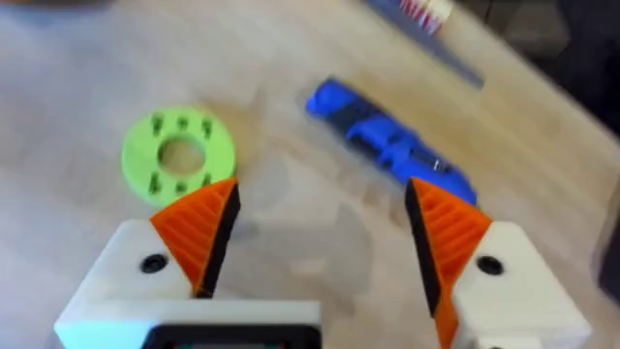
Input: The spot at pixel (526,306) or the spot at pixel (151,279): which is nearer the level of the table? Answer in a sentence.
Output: Of the spot at pixel (526,306) and the spot at pixel (151,279), the spot at pixel (151,279) is lower.
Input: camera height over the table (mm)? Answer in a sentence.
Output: The lens's height over the table is 324 millimeters.
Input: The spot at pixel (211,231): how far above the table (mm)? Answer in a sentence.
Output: The spot at pixel (211,231) is 174 millimeters above the table.
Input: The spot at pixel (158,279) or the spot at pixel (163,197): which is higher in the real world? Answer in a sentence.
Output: Of the spot at pixel (158,279) and the spot at pixel (163,197), the spot at pixel (158,279) is higher.
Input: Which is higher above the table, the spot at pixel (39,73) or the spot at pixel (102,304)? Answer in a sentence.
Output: The one that's higher is the spot at pixel (102,304).
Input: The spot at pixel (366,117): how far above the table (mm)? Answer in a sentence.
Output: Measured up from the table, the spot at pixel (366,117) is at 37 millimeters.
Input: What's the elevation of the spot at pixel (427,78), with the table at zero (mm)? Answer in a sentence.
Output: Measured up from the table, the spot at pixel (427,78) is at 0 millimeters.
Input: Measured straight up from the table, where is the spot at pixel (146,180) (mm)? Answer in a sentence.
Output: Relative to the table, the height of the spot at pixel (146,180) is 20 millimeters.
